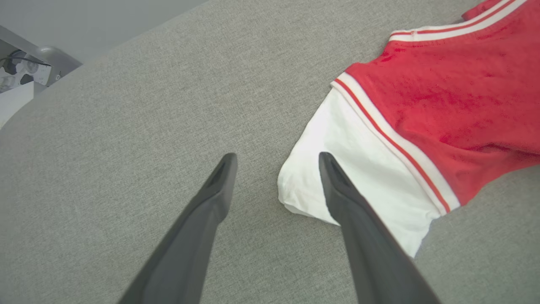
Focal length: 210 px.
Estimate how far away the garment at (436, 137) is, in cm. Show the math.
Real size ~ 14.6 cm
Opposite edges: (378, 57), (477, 192)
Size in the image = sqrt((477 - 378)**2 + (192 - 57)**2) = 167 px
Distance from the camera = focal length * real size / size in the image = 210 * 14.6 / 167 = 18.4 cm
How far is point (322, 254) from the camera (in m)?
0.175
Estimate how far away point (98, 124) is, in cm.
21.7
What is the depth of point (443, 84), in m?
0.177
